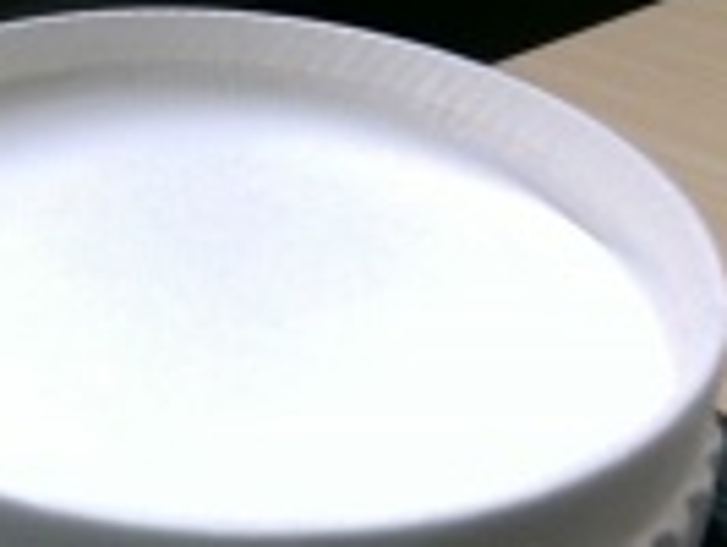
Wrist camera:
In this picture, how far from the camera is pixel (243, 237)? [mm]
around 78 mm

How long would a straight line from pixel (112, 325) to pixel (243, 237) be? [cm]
around 1.2 cm

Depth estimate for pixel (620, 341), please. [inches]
around 3.0 in

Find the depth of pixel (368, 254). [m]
around 0.079 m

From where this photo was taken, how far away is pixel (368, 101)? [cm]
around 9.2 cm

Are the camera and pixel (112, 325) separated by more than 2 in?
yep

